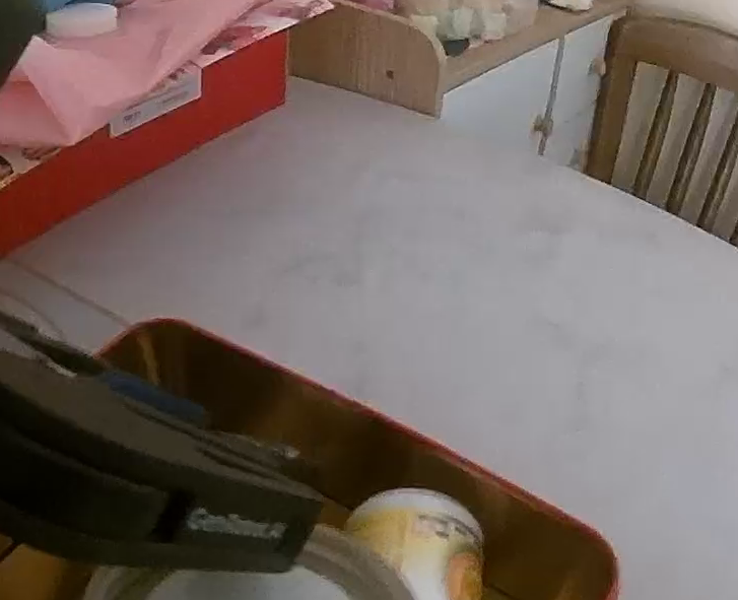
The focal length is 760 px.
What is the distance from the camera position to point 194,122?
49.1 centimetres

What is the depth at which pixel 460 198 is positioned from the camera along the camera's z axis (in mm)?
475

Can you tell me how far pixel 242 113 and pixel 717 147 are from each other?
0.734 metres

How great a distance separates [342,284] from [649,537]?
19.7cm

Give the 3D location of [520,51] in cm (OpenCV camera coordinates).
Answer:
(14.8, -24.2, 69.3)

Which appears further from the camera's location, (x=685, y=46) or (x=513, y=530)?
(x=685, y=46)

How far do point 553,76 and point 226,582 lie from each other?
77.4cm

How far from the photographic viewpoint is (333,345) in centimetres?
35.3

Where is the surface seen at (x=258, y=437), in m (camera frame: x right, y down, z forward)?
(-0.040, 0.049, 0.269)

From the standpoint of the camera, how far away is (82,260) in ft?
1.295

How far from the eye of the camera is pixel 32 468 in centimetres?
9.6

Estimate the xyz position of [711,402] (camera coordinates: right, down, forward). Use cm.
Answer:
(17.3, 4.3, 35.0)

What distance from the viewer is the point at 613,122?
101.2 cm

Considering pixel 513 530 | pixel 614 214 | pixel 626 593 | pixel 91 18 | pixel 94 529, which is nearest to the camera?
pixel 94 529

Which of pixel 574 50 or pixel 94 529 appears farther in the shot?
pixel 574 50

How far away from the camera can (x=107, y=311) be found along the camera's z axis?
36.1 centimetres

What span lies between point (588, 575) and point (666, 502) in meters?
0.112

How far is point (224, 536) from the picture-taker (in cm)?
12.4

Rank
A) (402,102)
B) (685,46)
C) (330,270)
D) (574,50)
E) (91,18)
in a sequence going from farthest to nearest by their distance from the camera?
(685,46)
(574,50)
(402,102)
(330,270)
(91,18)

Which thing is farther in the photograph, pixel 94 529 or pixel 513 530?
pixel 513 530

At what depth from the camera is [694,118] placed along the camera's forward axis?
0.972m

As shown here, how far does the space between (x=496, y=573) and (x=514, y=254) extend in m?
0.234

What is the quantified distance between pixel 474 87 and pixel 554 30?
0.672 ft
